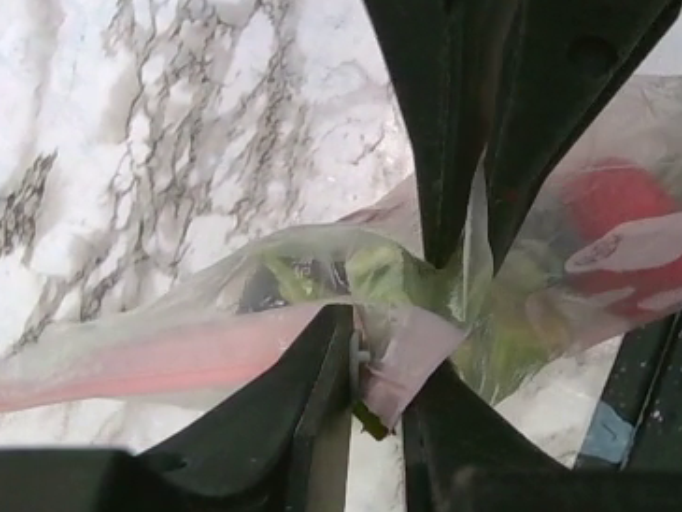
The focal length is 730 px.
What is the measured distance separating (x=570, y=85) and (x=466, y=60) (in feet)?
0.065

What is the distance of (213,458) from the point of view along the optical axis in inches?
2.98

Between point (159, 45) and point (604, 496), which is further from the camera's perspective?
point (159, 45)

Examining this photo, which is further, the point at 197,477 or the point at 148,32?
the point at 148,32

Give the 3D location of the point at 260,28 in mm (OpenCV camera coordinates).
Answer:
(-53, -151, 490)

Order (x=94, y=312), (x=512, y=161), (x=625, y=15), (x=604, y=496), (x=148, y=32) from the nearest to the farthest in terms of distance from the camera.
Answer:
(x=604, y=496)
(x=625, y=15)
(x=512, y=161)
(x=94, y=312)
(x=148, y=32)

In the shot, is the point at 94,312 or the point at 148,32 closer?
the point at 94,312

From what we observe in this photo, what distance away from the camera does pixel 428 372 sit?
4.19 inches

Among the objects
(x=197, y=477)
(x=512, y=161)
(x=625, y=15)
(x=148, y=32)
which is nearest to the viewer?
(x=197, y=477)

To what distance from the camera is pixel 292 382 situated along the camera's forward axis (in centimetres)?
10.3

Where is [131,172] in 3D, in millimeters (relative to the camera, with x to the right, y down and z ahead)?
(-133, -53, 479)

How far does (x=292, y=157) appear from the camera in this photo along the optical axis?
18.60 inches

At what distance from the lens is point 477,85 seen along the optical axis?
13.4 cm

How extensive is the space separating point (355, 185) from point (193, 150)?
10.7 centimetres

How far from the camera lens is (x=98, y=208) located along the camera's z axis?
476 mm

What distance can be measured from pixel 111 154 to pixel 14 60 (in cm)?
9.5

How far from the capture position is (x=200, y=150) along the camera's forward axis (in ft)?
1.568

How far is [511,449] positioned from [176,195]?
1.367 ft

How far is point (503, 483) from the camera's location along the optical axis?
0.033m

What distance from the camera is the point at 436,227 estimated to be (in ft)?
0.517

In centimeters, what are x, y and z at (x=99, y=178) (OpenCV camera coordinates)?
(-15.3, -5.0, 47.9)

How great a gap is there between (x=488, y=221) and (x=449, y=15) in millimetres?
53

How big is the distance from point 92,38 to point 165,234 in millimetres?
145
